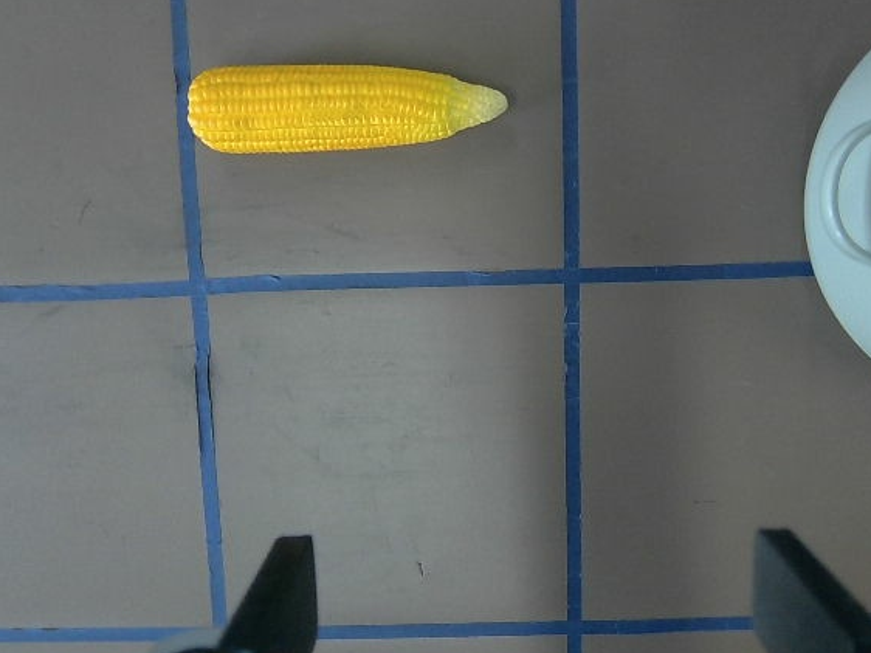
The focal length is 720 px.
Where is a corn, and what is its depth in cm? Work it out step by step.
Position in the image: (245, 109)
Opposite edges: (189, 109), (504, 109)
Span in the image = 504 - 189 = 315 px
True span ≈ 18.1 cm
Depth = focal length · true span / span in the image = 720 · 18.1 / 315 = 41.4 cm
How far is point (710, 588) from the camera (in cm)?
48.1
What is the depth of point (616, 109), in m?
0.449
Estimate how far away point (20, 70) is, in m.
0.453
